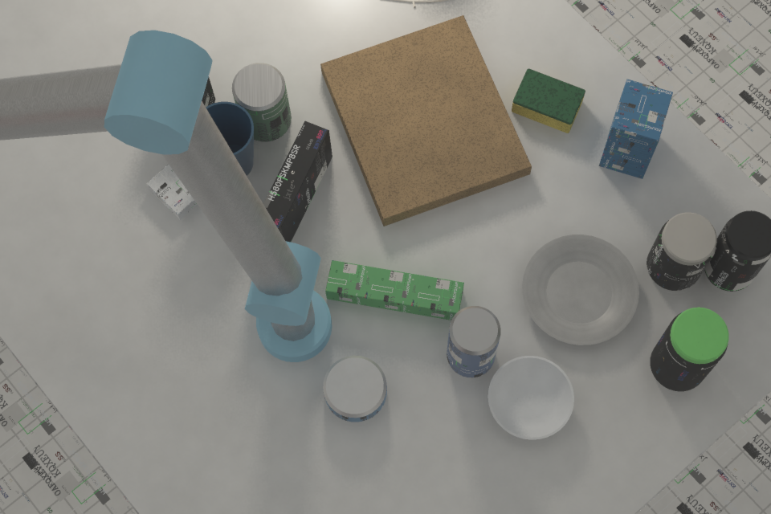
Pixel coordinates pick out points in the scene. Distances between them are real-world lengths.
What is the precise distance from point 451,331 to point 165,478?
0.43 m

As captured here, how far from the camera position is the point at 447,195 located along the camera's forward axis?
185.5cm

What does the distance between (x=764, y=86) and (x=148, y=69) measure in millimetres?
1883

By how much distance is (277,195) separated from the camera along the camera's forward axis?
5.877 ft

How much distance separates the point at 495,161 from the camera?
187.2 centimetres

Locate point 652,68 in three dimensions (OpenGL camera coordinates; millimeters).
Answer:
(556, 392, -2760)

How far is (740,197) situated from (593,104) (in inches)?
9.72

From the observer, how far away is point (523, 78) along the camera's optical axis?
1908mm

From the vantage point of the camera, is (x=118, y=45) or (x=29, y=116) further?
(x=118, y=45)

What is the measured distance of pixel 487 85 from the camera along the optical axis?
191.2cm

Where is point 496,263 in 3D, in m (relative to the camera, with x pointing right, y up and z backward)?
(0.155, -0.010, -1.851)

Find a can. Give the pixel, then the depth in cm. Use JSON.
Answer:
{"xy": [355, 389], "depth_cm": 175.8}

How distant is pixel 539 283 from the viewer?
72.06 inches

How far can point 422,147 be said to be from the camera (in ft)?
6.17

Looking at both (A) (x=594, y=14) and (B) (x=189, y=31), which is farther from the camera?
(A) (x=594, y=14)

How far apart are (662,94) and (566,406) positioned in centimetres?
44.0

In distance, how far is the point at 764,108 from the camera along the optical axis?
2.73 metres

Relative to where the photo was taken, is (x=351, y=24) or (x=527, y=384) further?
(x=351, y=24)
